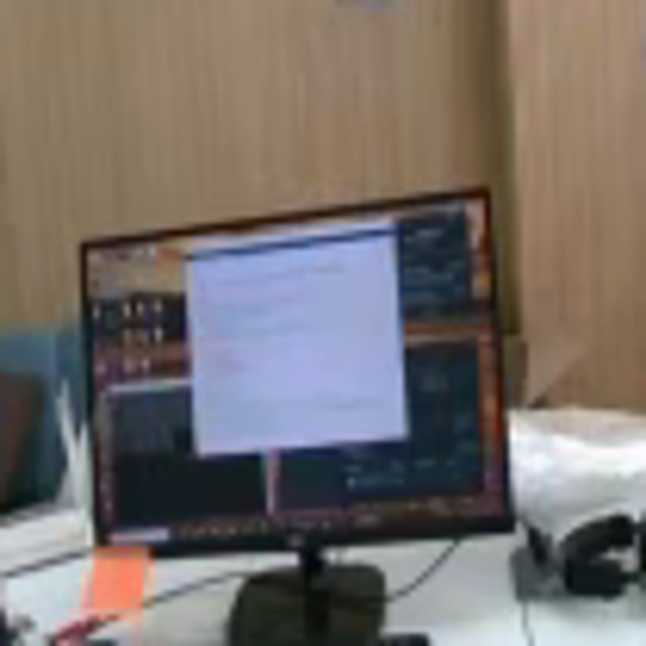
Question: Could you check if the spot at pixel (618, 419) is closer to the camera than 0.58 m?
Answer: no

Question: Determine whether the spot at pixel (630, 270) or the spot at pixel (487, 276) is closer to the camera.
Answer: spot at pixel (487, 276)

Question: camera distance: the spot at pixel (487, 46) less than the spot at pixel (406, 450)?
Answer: no

